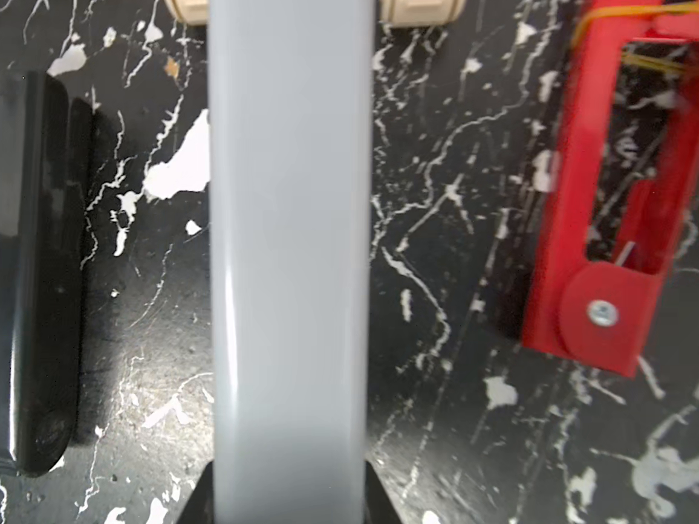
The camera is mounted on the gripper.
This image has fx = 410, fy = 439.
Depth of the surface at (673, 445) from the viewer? About 0.156 m.
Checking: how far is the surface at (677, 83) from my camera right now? That's 0.159 m.
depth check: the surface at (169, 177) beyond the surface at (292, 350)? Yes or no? yes
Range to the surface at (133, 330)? It's about 0.161 m away.
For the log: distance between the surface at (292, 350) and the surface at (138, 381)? Estimated: 0.128 m.
